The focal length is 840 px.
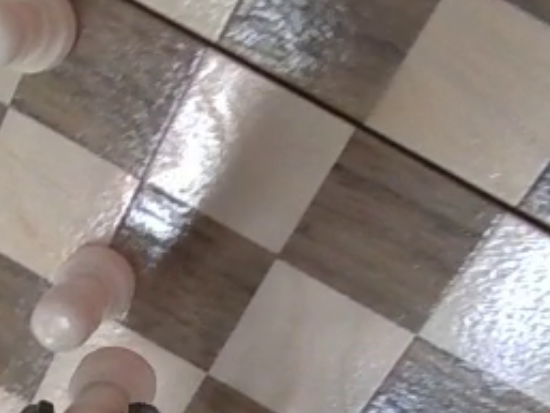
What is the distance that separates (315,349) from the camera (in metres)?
0.171

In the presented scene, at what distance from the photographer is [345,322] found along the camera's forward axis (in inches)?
6.64

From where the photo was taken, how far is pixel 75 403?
14.2 centimetres

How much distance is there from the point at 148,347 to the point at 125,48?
2.41 inches

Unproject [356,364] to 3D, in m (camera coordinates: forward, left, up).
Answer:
(0.170, -0.016, -0.032)

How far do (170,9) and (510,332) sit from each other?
87mm

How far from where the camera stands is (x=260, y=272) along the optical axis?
0.168 m

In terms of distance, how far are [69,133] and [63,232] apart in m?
0.021

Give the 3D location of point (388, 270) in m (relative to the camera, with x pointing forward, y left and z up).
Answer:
(0.165, -0.021, -0.012)

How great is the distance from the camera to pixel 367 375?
17.1cm

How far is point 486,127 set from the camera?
158 mm

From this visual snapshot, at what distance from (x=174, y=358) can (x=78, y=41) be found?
6.7cm

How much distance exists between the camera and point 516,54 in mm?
155

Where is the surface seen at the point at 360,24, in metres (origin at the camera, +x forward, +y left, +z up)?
(0.156, -0.014, 0.031)

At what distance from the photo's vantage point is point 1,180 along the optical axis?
16.9 cm

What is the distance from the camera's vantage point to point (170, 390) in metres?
0.177

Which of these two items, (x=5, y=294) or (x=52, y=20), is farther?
(x=5, y=294)

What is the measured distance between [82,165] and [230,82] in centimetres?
3.4

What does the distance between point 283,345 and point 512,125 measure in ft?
0.191
